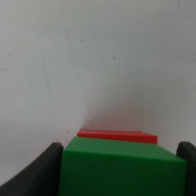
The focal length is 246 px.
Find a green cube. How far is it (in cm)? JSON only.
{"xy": [120, 169], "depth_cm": 10.2}
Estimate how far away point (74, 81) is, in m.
0.199
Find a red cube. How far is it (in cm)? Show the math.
Pixel: (117, 135)
Endpoints: (78, 131), (157, 138)
Size in pixels = sqrt((157 - 78)^2 + (138 - 131)^2) = 79 px
Physical size ≈ 6.3 cm
Depth = focal length * physical size / size in pixels = 246 * 6.3 / 79 = 19.6 cm
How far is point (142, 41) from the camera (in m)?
0.206
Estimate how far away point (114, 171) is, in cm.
10.2
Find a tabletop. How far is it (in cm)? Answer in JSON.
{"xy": [48, 71], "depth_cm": 19.7}
